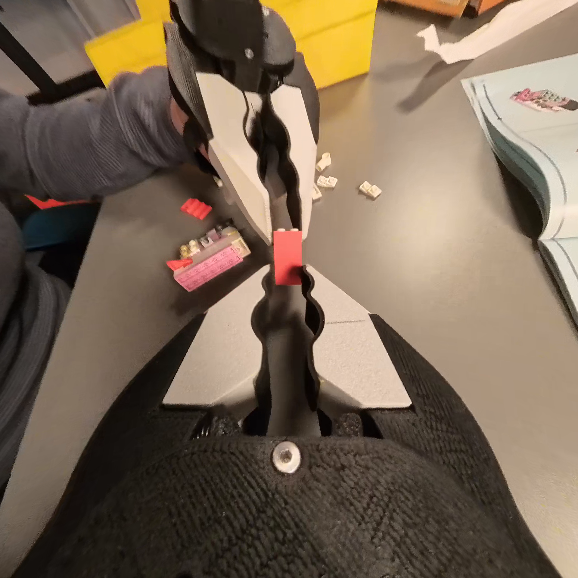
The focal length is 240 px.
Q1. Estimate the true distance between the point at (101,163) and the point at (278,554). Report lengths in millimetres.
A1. Roughly 332 millimetres.

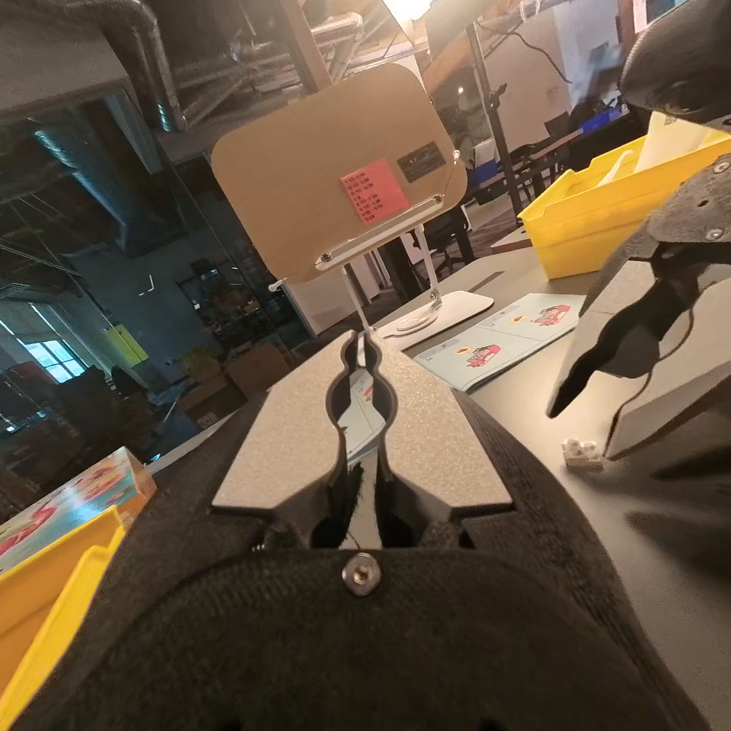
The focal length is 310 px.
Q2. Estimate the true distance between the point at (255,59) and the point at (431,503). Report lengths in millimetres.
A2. Roughly 3746 millimetres.

